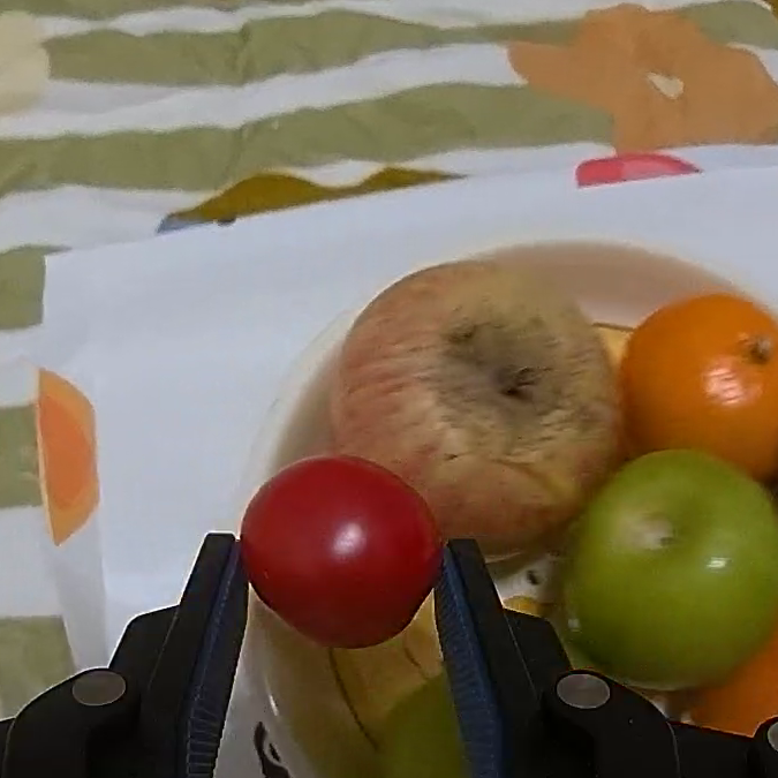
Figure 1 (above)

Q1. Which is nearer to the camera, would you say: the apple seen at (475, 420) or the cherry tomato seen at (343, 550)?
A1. That's the cherry tomato.

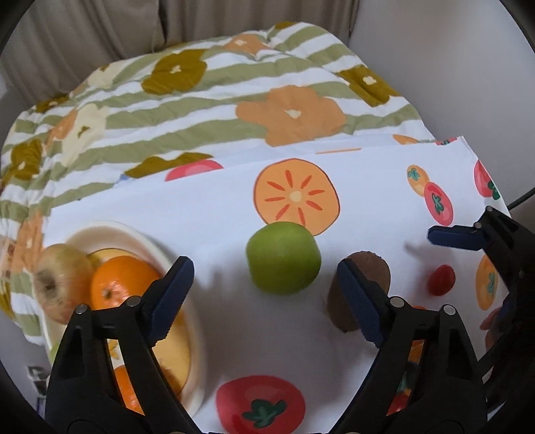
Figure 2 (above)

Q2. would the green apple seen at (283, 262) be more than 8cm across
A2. No

